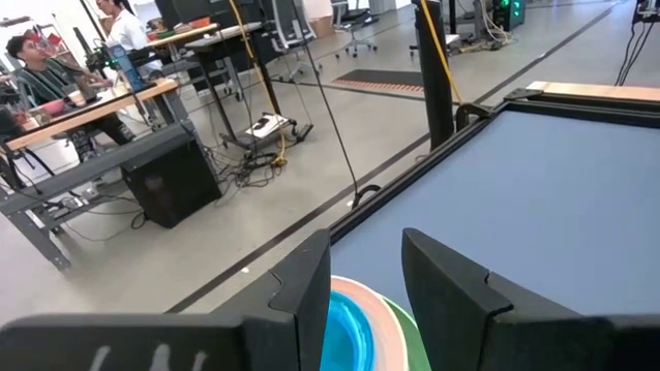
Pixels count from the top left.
- Estimate the true distance between the blue plate located at [342, 330] and the spot at [478, 270]. Round it. Tell me briefly.
- About 0.3 m apart.
- The spot at [333, 92] vs the blue plate located at [342, 330]: how much deeper into the scene is the first? Round it. Tell me briefly.
- 3.6 m more distance.
- Work out how far the spot at [342, 18] is from the camera's viewpoint. Round it. Answer in a sentence.
- I'd estimate 5.1 m.
- What's the camera depth reading for the spot at [619, 206]? Round it. Tell me briefly.
- Around 0.4 m.
- What is the true 3D distance from the spot at [346, 101] to the spot at [619, 206]? Round it. Answer in a sentence.
- I'd say 3.3 m.
- Estimate depth: the spot at [346, 101]. Round it. Tell me briefly.
- About 3.6 m.
- Which of these two is further from the camera: the spot at [619, 34], the spot at [204, 37]? Answer in a sentence.
- The spot at [619, 34] is the farther one.
